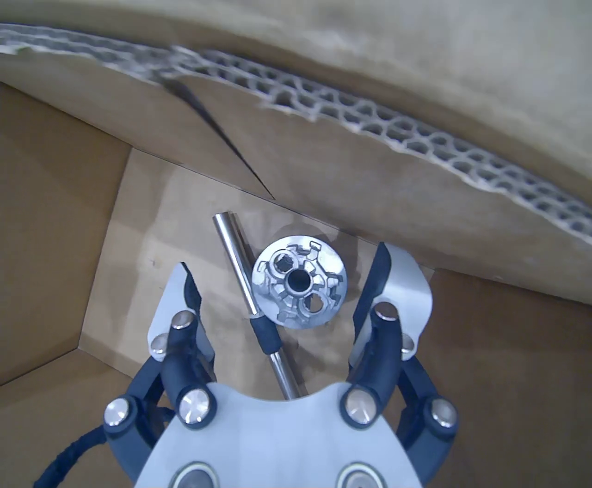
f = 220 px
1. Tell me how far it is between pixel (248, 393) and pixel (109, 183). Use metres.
0.223m
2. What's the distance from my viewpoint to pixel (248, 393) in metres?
0.205m
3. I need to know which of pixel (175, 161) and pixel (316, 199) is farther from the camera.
pixel (175, 161)
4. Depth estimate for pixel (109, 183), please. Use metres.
0.188m
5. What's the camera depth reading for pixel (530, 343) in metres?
0.090m
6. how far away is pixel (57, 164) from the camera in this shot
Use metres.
0.142m
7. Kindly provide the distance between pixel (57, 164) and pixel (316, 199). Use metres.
0.175m
